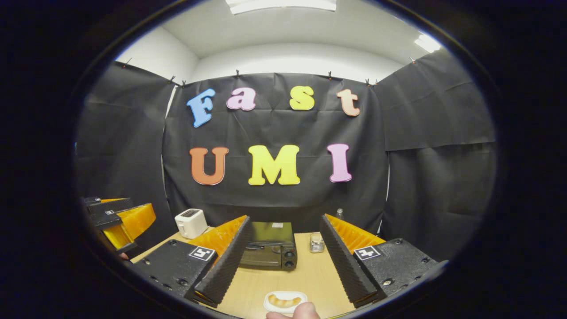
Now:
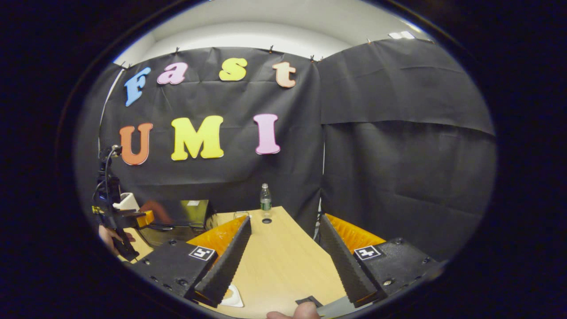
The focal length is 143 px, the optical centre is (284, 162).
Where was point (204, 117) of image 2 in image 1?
[281, 146]
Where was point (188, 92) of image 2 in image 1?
[262, 119]
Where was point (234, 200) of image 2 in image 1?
[306, 223]
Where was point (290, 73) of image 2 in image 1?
[354, 101]
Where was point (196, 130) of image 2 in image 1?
[273, 158]
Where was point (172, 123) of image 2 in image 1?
[250, 150]
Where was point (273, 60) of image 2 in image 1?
[335, 87]
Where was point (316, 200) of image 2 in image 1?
[377, 223]
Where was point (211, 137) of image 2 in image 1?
[289, 165]
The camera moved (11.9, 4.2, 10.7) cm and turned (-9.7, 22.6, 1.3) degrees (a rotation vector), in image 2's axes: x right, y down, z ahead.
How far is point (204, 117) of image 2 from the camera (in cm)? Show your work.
In image 1: (281, 146)
Lens distortion: too large to triangulate
Depth: about 78.2 cm
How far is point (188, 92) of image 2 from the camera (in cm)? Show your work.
In image 1: (262, 119)
Lens distortion: too large to triangulate
Depth: about 69.3 cm
